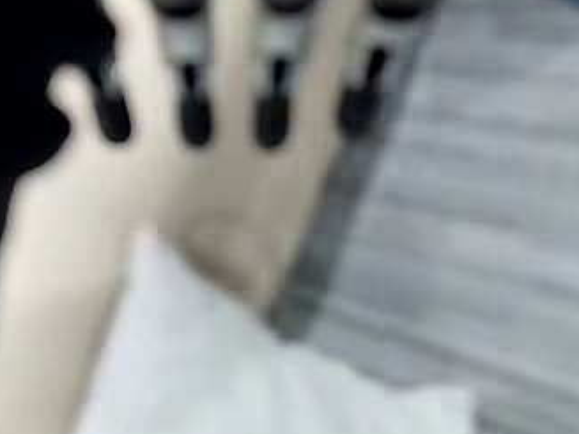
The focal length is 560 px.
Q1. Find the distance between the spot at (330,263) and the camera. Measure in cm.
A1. 75.7cm

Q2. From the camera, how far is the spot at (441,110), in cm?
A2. 77.8cm

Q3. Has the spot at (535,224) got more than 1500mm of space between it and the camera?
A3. No

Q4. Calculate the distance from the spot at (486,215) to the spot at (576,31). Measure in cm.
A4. 27.1cm

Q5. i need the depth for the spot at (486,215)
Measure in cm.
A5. 70.8cm

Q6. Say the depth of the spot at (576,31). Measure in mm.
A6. 757mm

